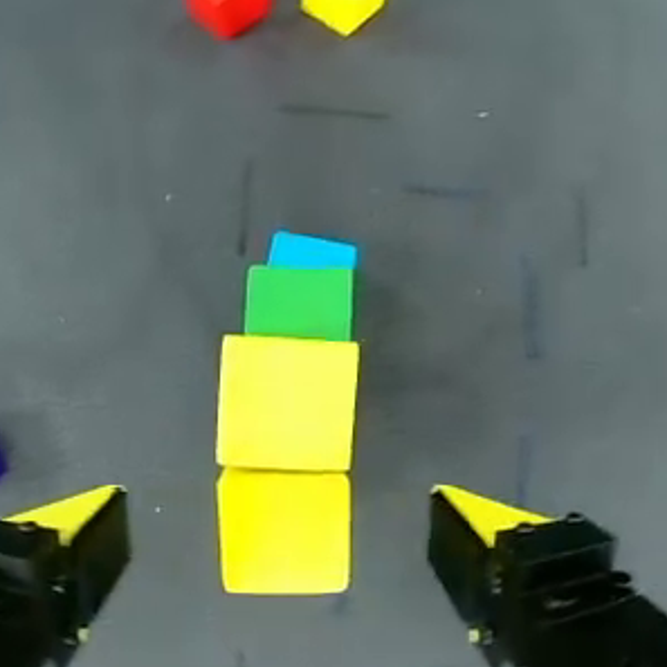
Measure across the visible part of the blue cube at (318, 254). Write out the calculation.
True size ≈ 3.1 cm
Opposite edges: (269, 245), (357, 262)
Size in pixels = √((357 - 269)² + (262 - 245)²) = 90 px
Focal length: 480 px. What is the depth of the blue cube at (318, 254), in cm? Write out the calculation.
Distance from the camera = focal length · true size / size in pixels = 480 · 3.1 / 90 = 16.5 cm
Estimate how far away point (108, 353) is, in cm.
19.0
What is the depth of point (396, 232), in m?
0.196
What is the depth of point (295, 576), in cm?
10.2
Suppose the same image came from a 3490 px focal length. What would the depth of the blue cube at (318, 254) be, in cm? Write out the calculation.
Distance from the camera = focal length · true size / size in pixels = 3490 · 3.1 / 90 = 120.2 cm
